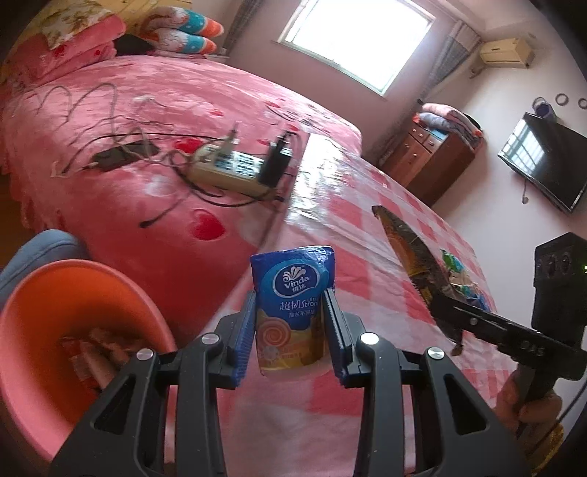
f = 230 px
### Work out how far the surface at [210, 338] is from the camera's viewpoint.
It's roughly 7.6 cm from the lens.

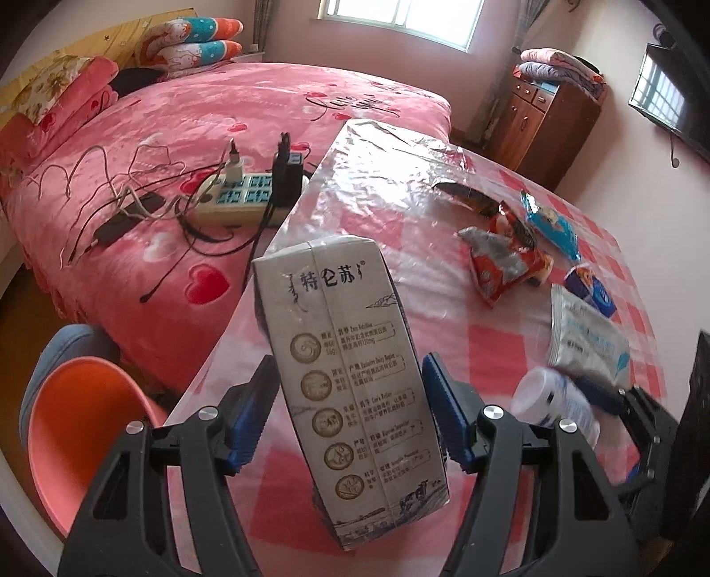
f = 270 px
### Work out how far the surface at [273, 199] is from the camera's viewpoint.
It's roughly 32.8 cm from the lens.

